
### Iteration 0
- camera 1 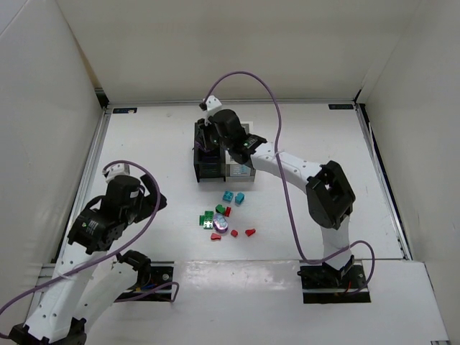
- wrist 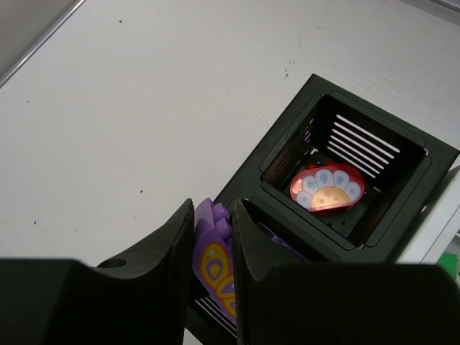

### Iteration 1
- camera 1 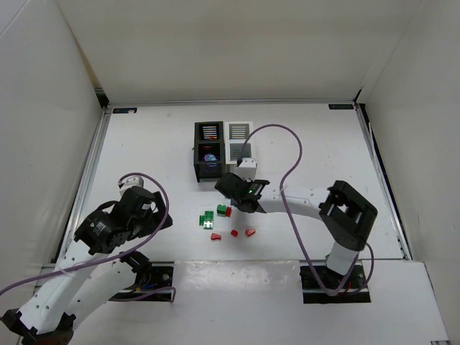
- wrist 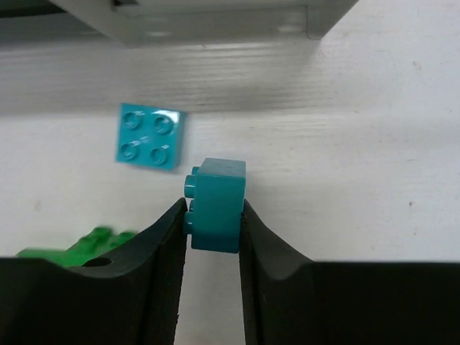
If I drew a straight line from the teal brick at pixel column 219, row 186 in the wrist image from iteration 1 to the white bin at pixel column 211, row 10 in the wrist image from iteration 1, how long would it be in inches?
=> 3.9 inches
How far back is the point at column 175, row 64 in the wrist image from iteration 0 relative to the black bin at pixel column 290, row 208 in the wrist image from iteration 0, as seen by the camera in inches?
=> 8.2 inches
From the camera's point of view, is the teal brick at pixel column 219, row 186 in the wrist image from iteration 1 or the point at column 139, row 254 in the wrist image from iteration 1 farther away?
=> the teal brick at pixel column 219, row 186 in the wrist image from iteration 1
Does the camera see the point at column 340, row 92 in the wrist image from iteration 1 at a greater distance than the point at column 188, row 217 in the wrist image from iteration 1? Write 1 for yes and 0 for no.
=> 1
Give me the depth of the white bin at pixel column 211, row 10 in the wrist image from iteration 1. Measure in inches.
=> 6.5 inches
